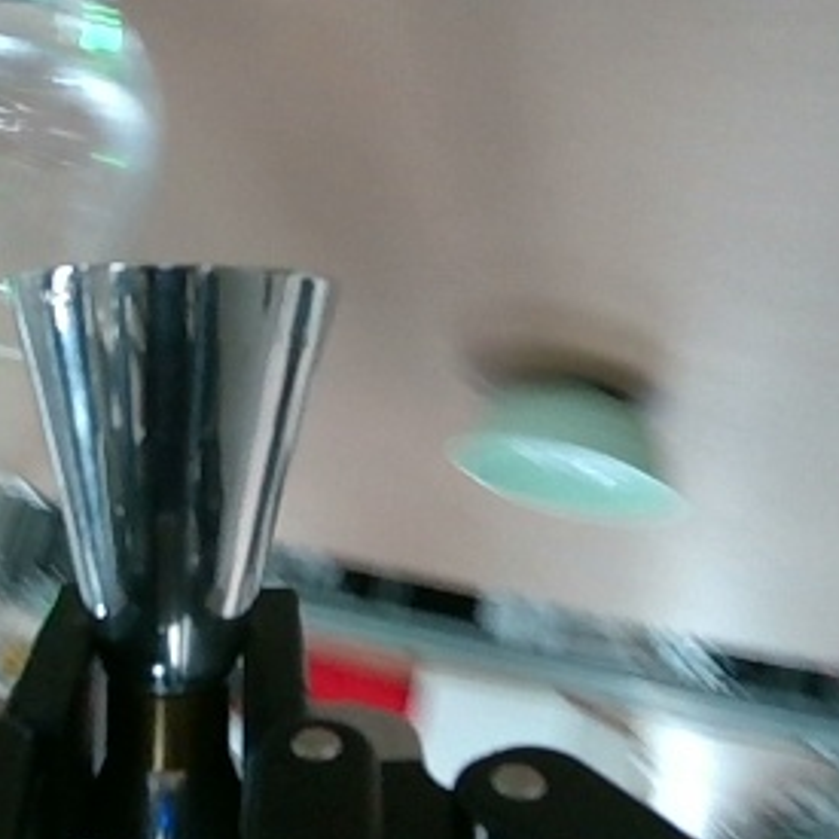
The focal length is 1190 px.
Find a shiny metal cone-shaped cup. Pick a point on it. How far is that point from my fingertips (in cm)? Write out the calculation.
Where the fingertips would meet: pixel (173, 701), depth ≈ 16.4 cm
Shiny metal cone-shaped cup: pixel (172, 370), depth ≈ 12.7 cm
Ahead = object depth - fingertip depth = 12.7 - 16.4 = -3.7 cm
Right of the fingertips ≈ 0.2 cm
Down from the fingertips ≈ -5.0 cm
Total distance = √(ahead² + right² + down²) = √((-3.7)² + 0.2² + (-5.0)²) = 6.2 cm
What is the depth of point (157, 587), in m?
0.132
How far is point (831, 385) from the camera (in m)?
0.669
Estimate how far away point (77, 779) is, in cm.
13.4
